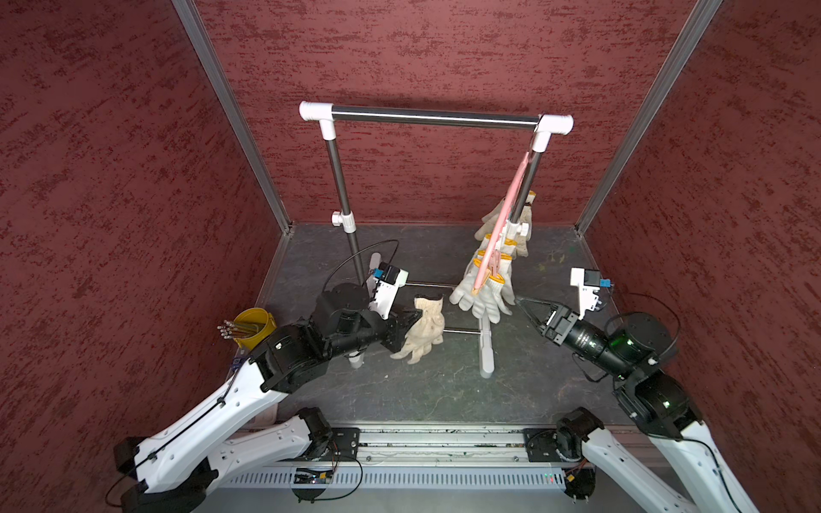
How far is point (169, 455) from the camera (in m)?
0.388
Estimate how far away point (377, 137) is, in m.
0.969
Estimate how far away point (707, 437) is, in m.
0.436
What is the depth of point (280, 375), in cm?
41.2
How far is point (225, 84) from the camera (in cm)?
83.5
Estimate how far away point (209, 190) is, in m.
0.826
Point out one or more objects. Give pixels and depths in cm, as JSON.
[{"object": "aluminium front rail", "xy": [425, 445], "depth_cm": 76.6}, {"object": "pencils in cup", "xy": [228, 330], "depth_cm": 75.4}]
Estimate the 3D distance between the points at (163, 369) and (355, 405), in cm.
44.1
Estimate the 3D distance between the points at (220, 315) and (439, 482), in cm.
71.5
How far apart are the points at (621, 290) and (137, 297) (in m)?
1.306
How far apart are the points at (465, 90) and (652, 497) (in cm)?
96.5
